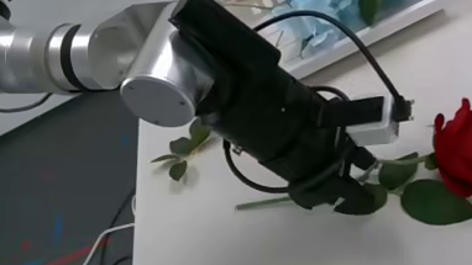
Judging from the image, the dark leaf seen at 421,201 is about 6.4 centimeters long.
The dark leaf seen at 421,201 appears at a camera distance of 49.3 centimeters.
